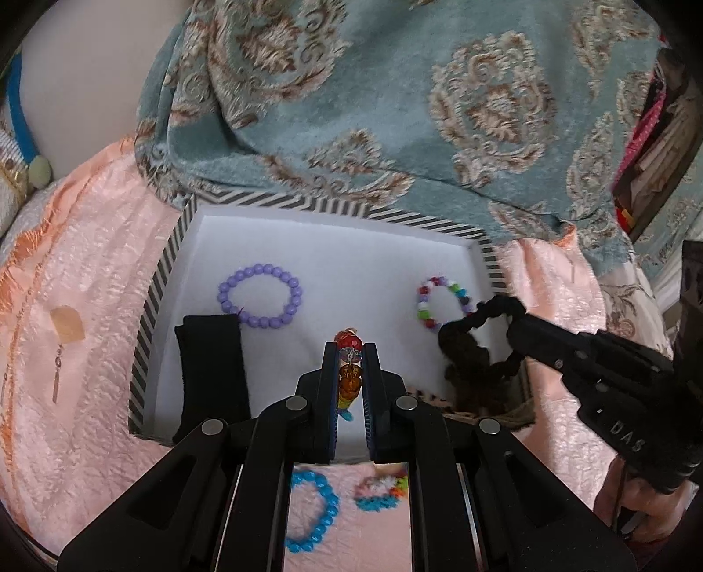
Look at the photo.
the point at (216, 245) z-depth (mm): 243
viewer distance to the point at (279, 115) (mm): 279
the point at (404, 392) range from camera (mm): 87
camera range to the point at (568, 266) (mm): 373
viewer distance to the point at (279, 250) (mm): 257
